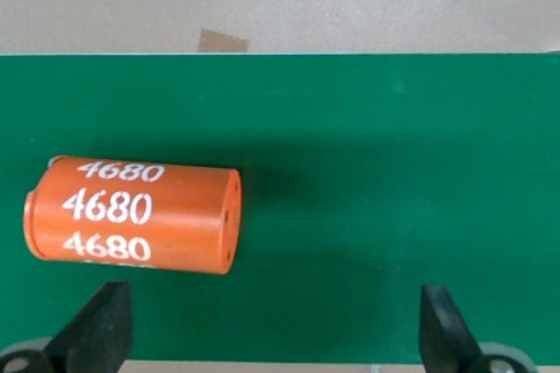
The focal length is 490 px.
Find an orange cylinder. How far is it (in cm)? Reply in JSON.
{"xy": [110, 211], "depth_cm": 18.6}
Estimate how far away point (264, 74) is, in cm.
22.2
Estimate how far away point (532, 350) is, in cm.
23.4
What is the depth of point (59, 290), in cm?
23.6
